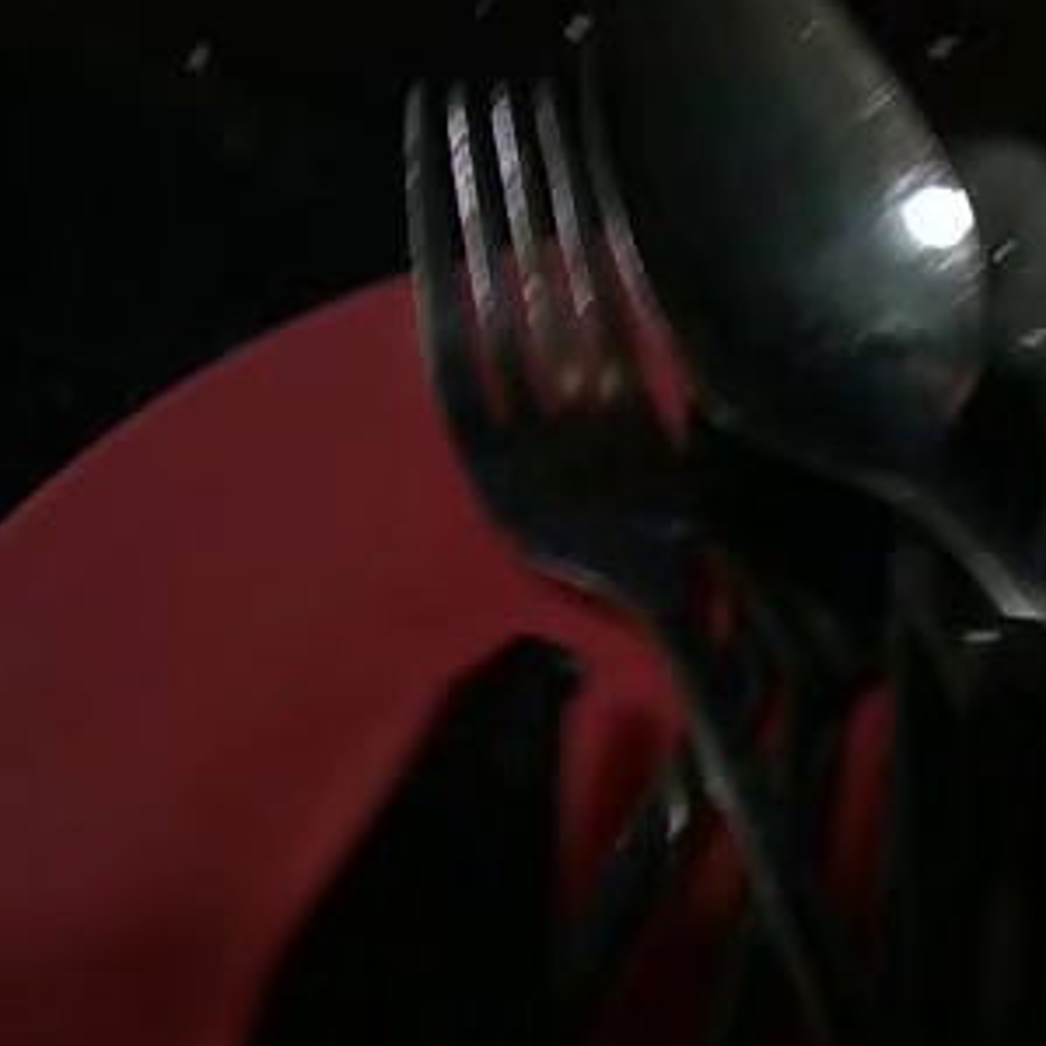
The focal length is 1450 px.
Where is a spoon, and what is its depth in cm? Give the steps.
Position in the image: (792, 201)
Endpoints: (679, 347), (971, 204)
Span in the image = sqrt((971 - 679)**2 + (347 - 204)**2) = 325 px
Actual span ~ 3.4 cm
Depth = focal length * actual span / span in the image = 1450 * 3.4 / 325 = 15.2 cm
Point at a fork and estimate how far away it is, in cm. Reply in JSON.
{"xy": [568, 453], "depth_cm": 14.2}
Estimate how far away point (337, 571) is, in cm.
14.3
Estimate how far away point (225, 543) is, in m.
0.139
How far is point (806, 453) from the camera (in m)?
0.139
